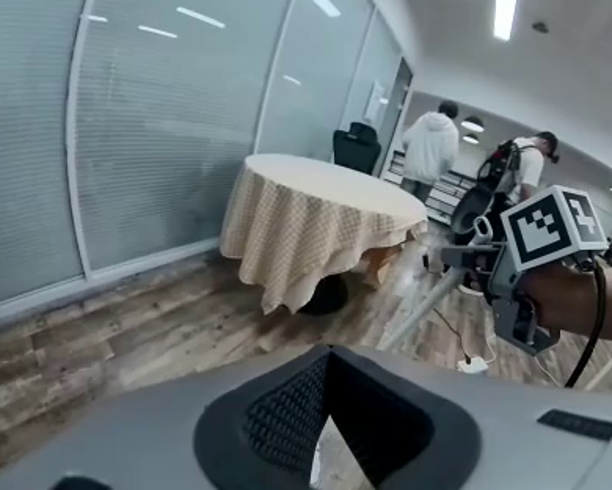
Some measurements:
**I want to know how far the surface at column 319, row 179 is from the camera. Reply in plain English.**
Roughly 3.5 ft from the viewpoint.

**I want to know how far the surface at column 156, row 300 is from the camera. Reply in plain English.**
Roughly 3.7 ft from the viewpoint.

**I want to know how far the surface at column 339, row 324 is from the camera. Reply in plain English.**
Roughly 4.3 ft from the viewpoint.

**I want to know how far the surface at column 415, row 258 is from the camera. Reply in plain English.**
Roughly 7.6 ft from the viewpoint.

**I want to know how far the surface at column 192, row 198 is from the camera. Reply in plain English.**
Roughly 4.5 ft from the viewpoint.

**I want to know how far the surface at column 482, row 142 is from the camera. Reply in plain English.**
Roughly 12.0 ft from the viewpoint.

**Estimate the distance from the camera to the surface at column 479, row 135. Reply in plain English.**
It's about 12.0 ft away.

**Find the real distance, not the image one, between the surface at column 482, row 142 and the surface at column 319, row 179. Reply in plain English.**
Approximately 15.0 ft.

